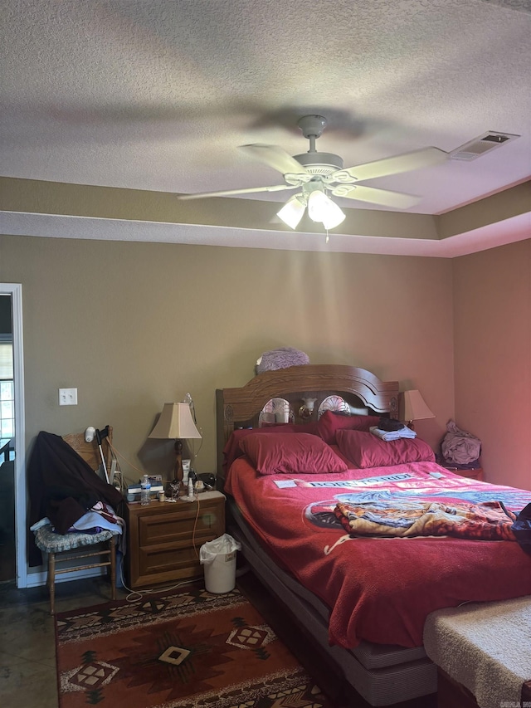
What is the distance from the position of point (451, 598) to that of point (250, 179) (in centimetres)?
238

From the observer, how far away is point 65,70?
1.96 m

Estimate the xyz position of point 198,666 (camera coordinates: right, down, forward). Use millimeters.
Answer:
(-317, 1481, 2609)

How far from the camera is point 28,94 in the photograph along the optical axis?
2.12 meters

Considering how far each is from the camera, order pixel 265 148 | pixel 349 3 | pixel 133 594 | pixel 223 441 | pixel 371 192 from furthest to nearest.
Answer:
pixel 223 441 → pixel 133 594 → pixel 371 192 → pixel 265 148 → pixel 349 3

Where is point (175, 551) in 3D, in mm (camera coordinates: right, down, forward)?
(-581, 1274, 3547)

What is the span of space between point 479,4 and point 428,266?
3285 mm

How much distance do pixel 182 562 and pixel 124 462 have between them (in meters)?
0.80

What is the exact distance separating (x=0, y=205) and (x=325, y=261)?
242cm

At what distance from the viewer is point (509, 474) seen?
14.2 feet

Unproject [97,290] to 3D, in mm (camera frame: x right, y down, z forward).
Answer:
(-1164, -443, 3809)

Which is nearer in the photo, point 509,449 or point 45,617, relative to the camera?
point 45,617

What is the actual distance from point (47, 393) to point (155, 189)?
1.52 metres

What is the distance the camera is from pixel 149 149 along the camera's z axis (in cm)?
271

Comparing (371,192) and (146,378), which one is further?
(146,378)

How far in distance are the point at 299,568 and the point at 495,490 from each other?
141cm

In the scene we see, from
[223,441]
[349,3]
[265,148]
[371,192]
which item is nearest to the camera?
[349,3]

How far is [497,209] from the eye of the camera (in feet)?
11.8

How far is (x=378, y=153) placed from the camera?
287cm

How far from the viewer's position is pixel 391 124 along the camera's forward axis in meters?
2.52

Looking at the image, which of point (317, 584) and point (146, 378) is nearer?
point (317, 584)

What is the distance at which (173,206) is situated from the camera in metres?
3.45

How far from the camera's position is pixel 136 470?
12.7 feet
